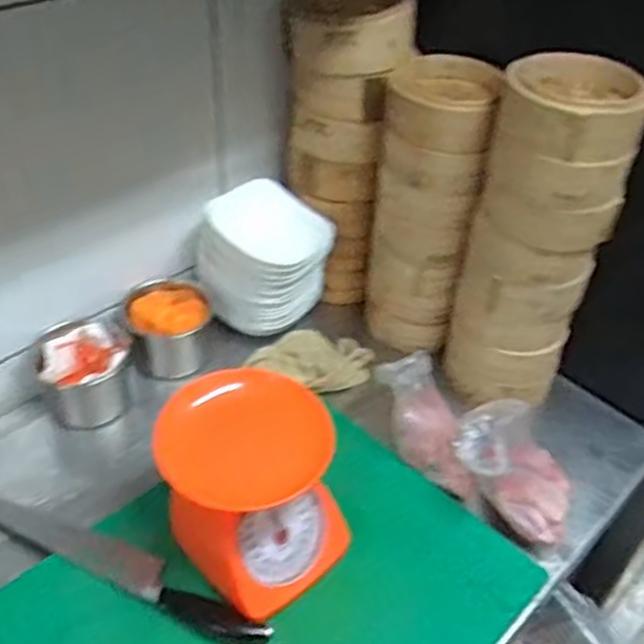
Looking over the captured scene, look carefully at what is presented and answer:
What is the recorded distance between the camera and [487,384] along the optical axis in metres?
1.022

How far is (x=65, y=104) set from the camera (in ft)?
2.808

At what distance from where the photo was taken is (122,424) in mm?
1054

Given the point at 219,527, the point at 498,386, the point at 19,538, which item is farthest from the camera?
the point at 498,386

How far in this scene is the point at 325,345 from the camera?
107.7 centimetres

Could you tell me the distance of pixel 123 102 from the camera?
91.0cm

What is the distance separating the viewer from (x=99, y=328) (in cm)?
100.4

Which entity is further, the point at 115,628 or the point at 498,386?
the point at 498,386

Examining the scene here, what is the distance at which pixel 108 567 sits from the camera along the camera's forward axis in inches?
31.47

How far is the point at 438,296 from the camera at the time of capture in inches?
40.87

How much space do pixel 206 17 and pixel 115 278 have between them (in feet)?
1.256

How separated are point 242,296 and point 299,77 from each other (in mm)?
315

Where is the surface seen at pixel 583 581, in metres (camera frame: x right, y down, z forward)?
(0.439, 0.435, 1.218)

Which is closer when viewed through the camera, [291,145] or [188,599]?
[188,599]

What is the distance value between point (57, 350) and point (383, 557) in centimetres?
50.6

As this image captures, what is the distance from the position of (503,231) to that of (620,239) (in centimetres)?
23.9

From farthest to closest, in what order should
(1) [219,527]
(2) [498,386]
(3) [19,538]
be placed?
(2) [498,386]
(3) [19,538]
(1) [219,527]

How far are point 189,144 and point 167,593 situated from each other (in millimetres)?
589

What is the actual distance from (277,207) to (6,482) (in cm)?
54.8

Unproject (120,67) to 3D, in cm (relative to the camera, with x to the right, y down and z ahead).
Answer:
(-24.7, -31.2, 88.3)

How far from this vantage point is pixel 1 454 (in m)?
1.004

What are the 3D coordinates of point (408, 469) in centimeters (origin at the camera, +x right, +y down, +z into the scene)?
(11.0, 18.9, 92.5)
